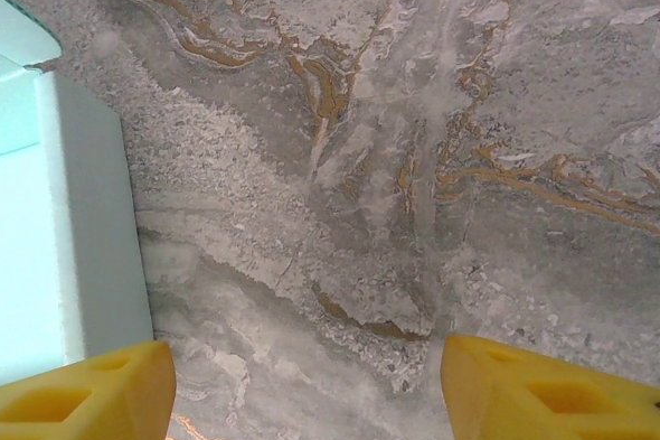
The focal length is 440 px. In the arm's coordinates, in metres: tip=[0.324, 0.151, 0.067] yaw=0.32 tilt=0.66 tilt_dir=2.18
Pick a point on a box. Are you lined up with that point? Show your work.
Box: at (45, 283)
Going straight down, the gripper lands at: (341, 330)
Error right in the image ≈ -0.113 m
Error up in the image ≈ 0.016 m
Image right, in the arm's axes = (cos(yaw), sin(yaw)) = (cos(0.32), sin(0.32)) = (0.949, 0.315)
Image up, in the arm's axes = (-sin(yaw), cos(yaw)) = (-0.315, 0.949)
Move = error right * image right + error up * image up = -0.113 * (0.949, 0.315) + 0.016 * (-0.315, 0.949) = (-0.112, -0.020) m
Target = tip + move = (0.324, 0.151) + (-0.112, -0.020) = (0.212, 0.131) m
Distance to move = sqrt((-0.112)^2 + (-0.020)^2) = 0.114 m
Lined up (within 0.02 m)? 0.114 >= 0.02, so no
